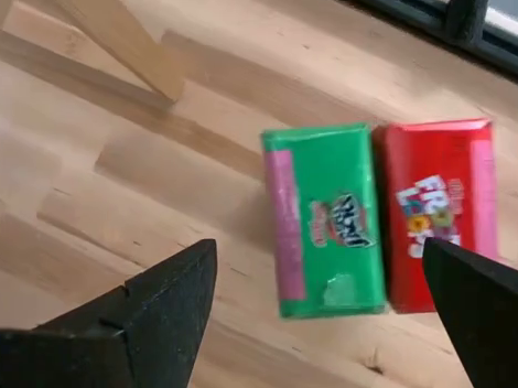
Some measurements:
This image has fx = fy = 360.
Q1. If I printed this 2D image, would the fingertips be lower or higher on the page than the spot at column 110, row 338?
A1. higher

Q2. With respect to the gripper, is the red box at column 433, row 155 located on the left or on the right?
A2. right

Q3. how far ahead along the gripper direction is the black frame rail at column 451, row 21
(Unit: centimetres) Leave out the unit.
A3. 16.4

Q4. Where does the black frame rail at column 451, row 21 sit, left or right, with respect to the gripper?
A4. right

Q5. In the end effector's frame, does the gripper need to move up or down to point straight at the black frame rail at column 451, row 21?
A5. up

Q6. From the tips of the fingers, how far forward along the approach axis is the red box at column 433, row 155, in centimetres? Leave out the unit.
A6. 3.4

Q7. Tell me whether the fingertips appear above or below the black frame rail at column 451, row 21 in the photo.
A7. below

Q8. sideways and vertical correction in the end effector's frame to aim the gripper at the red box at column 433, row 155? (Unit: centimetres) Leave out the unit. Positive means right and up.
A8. [4.3, 2.1]

